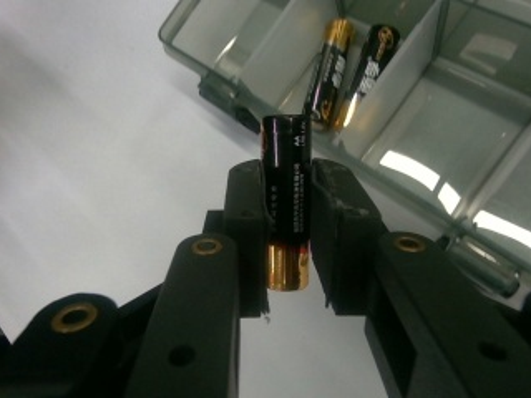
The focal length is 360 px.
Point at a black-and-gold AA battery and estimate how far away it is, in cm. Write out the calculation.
Location: (286, 128)
Opposite edges: (285, 115), (285, 289)
Apparent size = 289 - 115 = 174 px
Actual size ~ 4.4 cm
Depth = focal length * actual size / apparent size = 360 * 4.4 / 174 = 9.1 cm
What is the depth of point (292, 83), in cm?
16.9
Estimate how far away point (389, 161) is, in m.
0.15
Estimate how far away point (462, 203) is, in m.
0.14
